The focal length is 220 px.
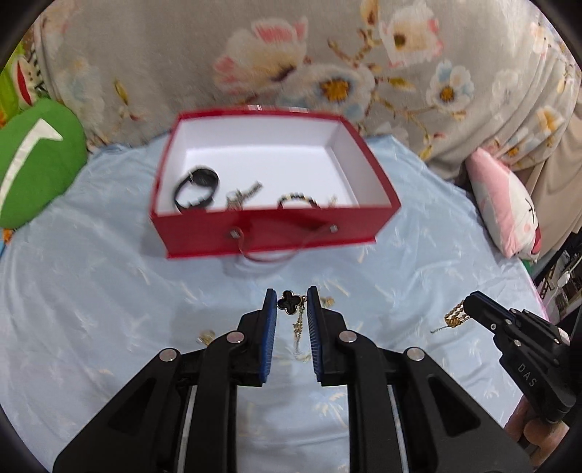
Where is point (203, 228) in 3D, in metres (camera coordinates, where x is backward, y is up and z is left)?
(-0.243, 0.009, 0.100)

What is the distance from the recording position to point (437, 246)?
0.39 m

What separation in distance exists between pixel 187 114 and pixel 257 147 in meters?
0.16

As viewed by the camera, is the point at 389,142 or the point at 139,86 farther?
the point at 389,142

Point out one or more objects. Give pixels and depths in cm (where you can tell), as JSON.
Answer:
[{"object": "dark beaded bracelet", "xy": [298, 200]}, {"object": "floral blanket", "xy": [327, 66], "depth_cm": 35.6}, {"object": "green cushion", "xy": [36, 160]}, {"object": "open red box", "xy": [276, 237], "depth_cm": 28.8}, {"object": "light blue sheet", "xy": [139, 303], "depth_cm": 22.4}, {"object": "black clover pendant", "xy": [290, 301], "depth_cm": 12.5}]

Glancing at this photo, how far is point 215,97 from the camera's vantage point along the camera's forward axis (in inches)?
15.42

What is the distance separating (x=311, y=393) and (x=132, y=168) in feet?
1.63

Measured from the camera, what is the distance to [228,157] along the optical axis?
0.40m

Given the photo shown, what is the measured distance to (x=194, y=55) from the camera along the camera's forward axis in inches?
11.49

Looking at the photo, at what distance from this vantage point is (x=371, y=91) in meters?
0.41

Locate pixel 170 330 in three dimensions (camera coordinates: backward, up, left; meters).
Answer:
(-0.214, -0.109, 0.138)

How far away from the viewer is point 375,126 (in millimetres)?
506

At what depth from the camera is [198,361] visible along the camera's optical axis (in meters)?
0.07

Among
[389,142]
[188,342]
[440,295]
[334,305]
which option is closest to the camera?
[188,342]

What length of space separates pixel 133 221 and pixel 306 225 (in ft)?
0.92

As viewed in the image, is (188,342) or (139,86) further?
(139,86)

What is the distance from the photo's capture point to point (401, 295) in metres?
0.30

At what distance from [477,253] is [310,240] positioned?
0.44 m
